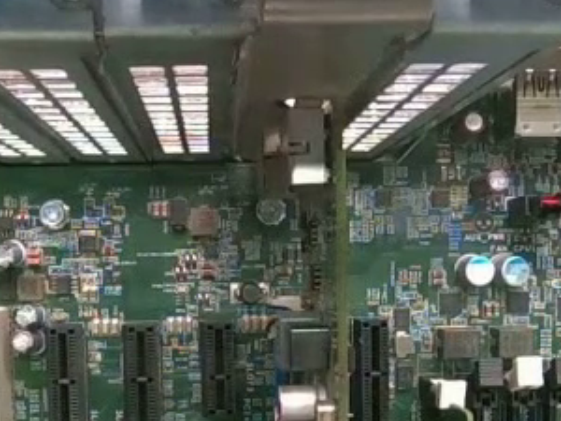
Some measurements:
Guess how far pixel x=389, y=167 is from the lens. Answer: Around 20.7 centimeters.
What is the distance between the camera and pixel x=309, y=105? Answer: I'd estimate 12.8 centimeters.
Could you tell me how far apart pixel x=414, y=283 and pixel x=85, y=279 really are? Answer: Looks like 9.0 centimeters.
the depth at pixel x=500, y=367? Answer: About 18.7 centimeters.
Compute the depth of pixel x=240, y=174 in camera coordinates. Answer: About 20.4 centimeters from the camera.
What's the distance to pixel x=399, y=165 from the camera position? Answer: Looks like 20.8 centimeters.
What distance separates pixel x=85, y=279 from the camera? Answer: 19.7 centimeters, roughly.
So is pixel x=414, y=283 further from the camera than 9.3 centimeters, would you say? Write 1 for yes and 0 for no. Answer: 1
